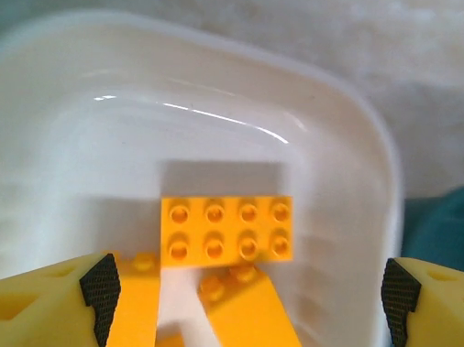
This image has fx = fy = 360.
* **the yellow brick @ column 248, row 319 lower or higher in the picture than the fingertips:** lower
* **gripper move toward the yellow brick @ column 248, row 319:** 0.0 in to the left, then 2.6 in down, then 1.5 in forward
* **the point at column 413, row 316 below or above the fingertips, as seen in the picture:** below
